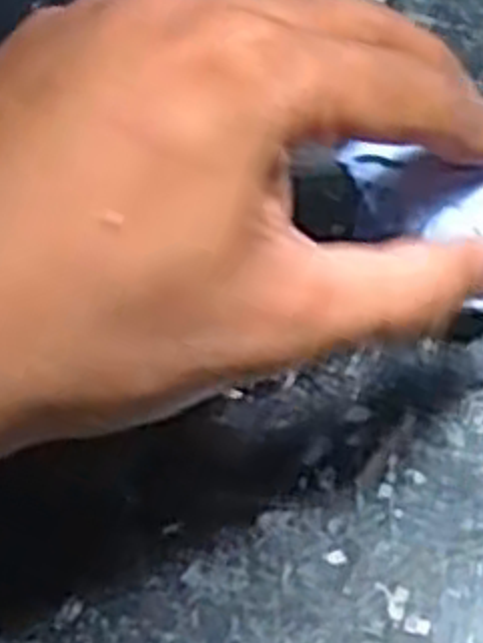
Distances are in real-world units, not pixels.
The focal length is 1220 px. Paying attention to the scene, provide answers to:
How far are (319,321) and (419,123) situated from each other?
0.152ft

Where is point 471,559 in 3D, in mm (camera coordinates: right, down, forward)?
(51, 52, 276)

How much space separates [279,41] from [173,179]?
0.105ft

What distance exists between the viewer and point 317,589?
0.276 meters

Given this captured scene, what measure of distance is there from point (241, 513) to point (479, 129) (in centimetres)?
10.4

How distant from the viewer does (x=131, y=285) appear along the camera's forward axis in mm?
215

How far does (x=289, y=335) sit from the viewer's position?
230 millimetres

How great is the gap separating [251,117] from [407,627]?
0.395 ft

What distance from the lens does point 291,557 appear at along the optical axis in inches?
11.08

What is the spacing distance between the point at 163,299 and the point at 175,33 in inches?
1.89

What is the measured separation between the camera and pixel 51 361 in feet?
0.704

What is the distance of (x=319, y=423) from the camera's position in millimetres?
302

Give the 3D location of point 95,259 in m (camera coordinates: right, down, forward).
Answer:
(-0.025, -0.011, 0.212)

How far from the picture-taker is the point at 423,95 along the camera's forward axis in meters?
0.241

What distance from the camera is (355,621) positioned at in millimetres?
272

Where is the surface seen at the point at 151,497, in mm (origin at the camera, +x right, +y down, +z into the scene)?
(-21, 40, 293)

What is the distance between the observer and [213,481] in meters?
0.294
